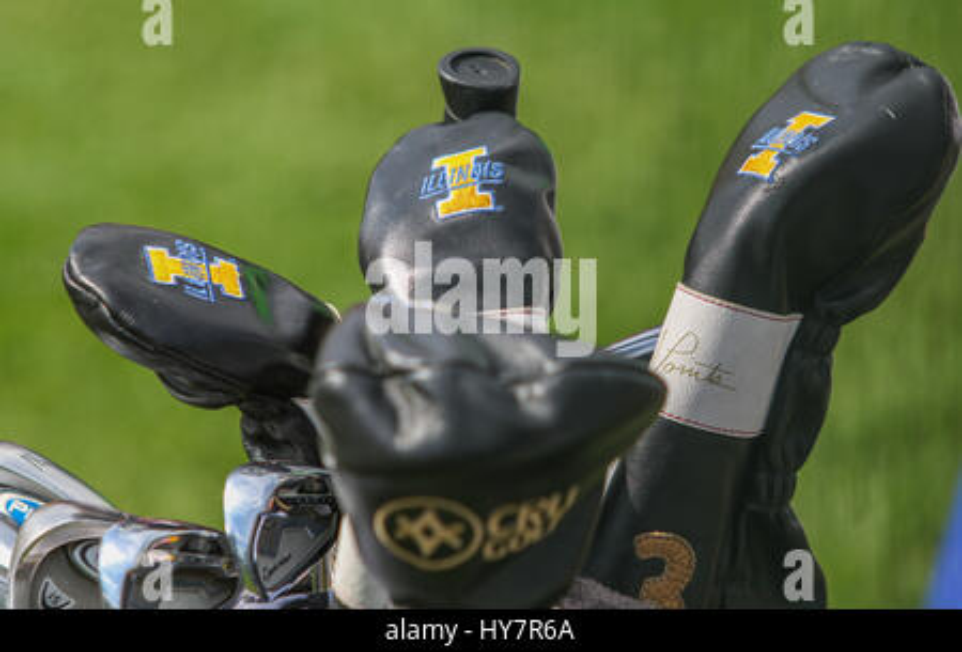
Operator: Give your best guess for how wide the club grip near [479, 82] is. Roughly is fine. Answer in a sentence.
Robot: For the club grip near [479, 82], the width is 3 centimetres.
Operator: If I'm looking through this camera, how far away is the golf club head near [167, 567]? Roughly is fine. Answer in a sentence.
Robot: The scene depth at the golf club head near [167, 567] is 92 centimetres.
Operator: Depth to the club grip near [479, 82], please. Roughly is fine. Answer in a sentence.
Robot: The photo places the club grip near [479, 82] at a depth of 99 centimetres.
